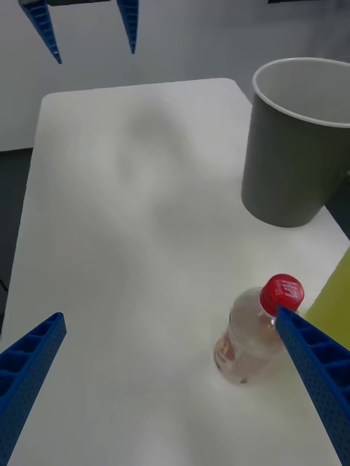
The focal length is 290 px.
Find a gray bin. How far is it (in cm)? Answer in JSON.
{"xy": [291, 145], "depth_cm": 40.6}
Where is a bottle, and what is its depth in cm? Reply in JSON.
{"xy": [252, 338], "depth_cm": 26.4}
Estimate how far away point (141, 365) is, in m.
0.39
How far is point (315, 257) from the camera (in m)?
0.51
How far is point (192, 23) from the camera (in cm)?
151.7
